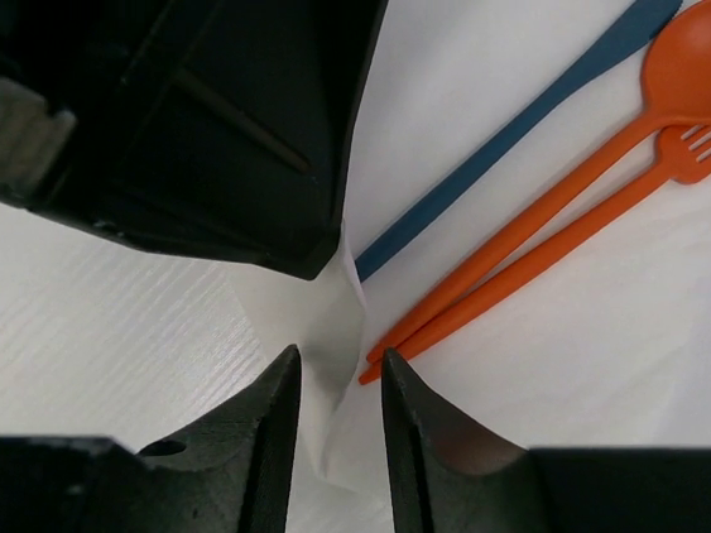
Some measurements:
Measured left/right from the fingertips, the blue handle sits 78 mm to the right.
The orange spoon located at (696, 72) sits 160 mm from the gripper's fingertips.
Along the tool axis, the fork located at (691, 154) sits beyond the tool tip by 71 mm.
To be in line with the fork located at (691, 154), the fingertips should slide 125 mm to the right.
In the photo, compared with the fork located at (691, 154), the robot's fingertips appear lower.
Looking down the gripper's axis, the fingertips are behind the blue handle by 89 mm.
